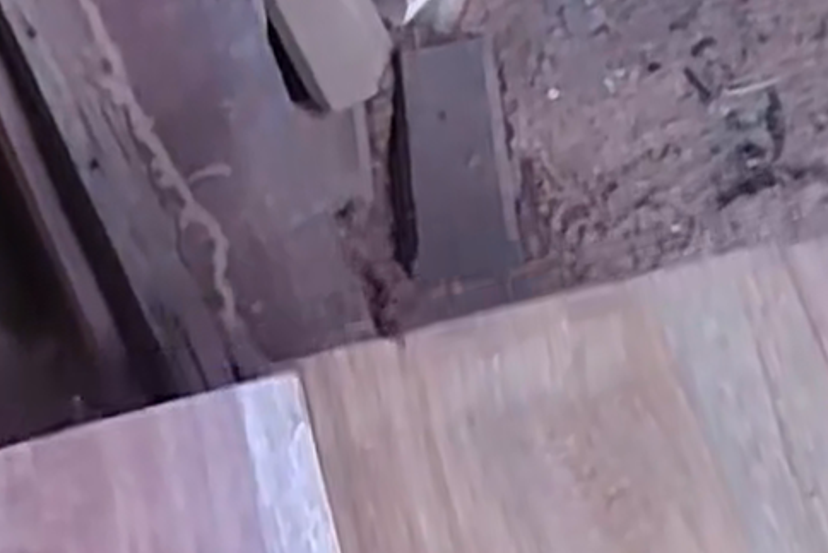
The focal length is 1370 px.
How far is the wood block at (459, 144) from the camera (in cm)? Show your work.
Opposite edges: (444, 43), (467, 279)
Actual size ~ 23.6 cm
Apparent size = sqrt((467 - 444)**2 + (279 - 43)**2) = 237 px
Depth = focal length * actual size / apparent size = 1370 * 23.6 / 237 = 136.4 cm
